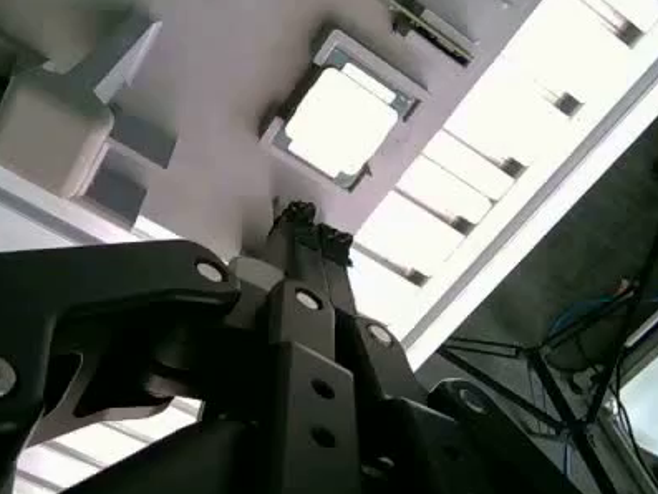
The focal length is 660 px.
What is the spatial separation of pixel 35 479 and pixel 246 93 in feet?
1.050

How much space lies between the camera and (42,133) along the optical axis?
0.183 m

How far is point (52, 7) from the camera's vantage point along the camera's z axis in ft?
0.977

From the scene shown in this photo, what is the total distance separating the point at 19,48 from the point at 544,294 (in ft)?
4.272

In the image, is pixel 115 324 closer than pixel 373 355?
Yes

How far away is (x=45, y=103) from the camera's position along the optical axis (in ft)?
0.591

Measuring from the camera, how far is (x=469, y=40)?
30.0 cm

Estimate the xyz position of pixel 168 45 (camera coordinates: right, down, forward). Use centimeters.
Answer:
(-7.6, -9.5, 31.1)

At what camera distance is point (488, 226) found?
1.241 ft

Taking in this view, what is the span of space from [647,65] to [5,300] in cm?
34.1

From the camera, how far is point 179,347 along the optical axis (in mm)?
110

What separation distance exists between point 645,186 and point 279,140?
1.193 meters

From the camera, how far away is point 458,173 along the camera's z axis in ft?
1.190

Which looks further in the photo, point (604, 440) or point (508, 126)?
point (604, 440)

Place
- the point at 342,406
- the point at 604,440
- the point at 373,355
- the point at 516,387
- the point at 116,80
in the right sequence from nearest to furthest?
1. the point at 342,406
2. the point at 373,355
3. the point at 116,80
4. the point at 604,440
5. the point at 516,387

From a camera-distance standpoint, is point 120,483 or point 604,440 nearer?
point 120,483

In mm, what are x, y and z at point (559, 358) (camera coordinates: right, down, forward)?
(491, 243, 1460)

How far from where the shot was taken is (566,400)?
1226 mm

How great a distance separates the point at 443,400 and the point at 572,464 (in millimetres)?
1711

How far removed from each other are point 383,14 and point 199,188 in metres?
0.123

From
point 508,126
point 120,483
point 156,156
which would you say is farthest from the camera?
point 508,126

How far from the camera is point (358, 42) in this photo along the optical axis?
0.312m

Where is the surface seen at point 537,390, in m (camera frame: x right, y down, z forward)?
(0.429, 0.298, 1.396)
